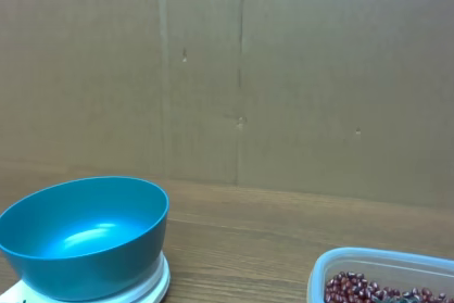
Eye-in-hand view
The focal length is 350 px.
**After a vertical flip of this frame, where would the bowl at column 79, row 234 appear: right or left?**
Left.

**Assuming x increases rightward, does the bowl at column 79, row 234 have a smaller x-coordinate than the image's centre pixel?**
Yes.

